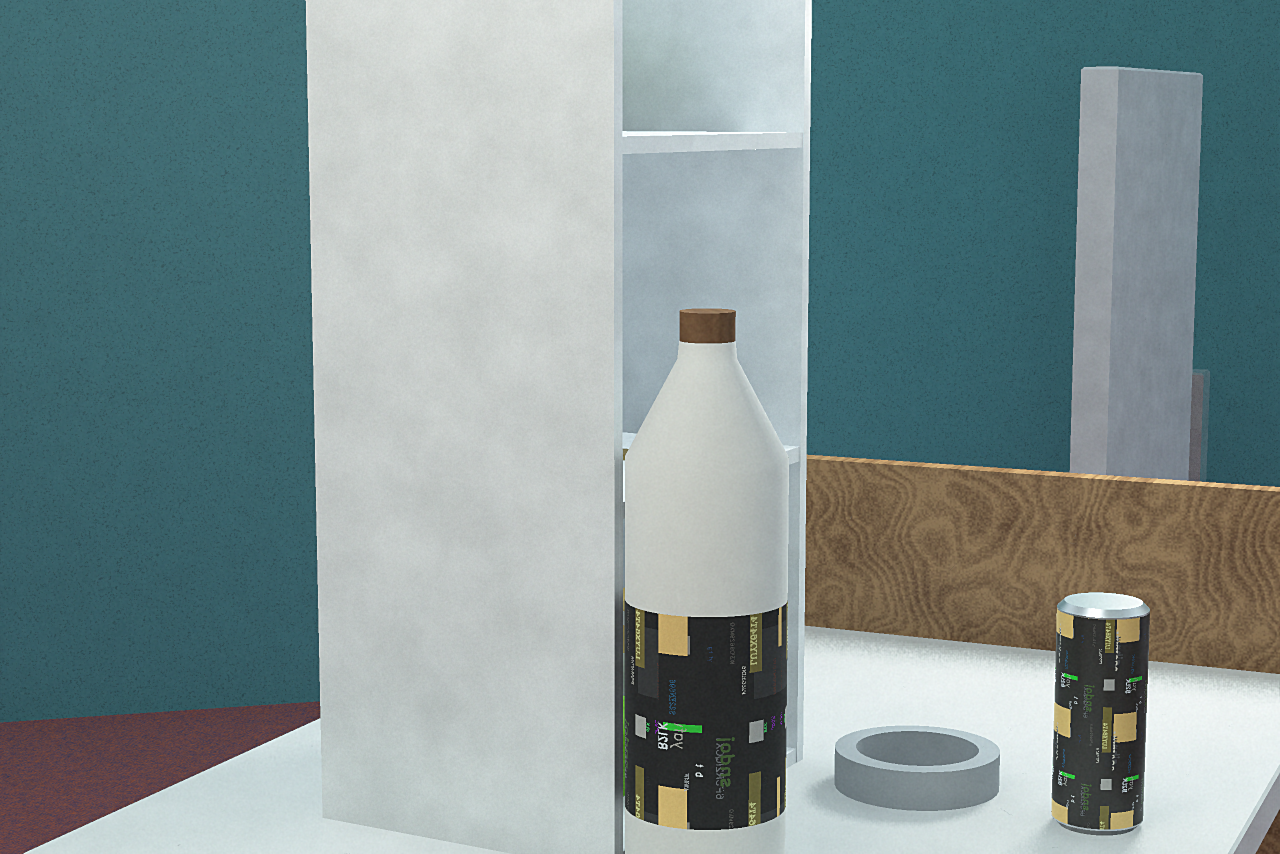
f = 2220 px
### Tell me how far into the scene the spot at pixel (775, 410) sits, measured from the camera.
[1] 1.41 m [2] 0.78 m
[1] 1.41 m

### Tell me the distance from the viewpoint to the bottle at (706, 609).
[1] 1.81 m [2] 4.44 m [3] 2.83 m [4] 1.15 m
[4] 1.15 m

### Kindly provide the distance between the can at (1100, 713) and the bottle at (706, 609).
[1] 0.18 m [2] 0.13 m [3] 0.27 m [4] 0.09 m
[3] 0.27 m

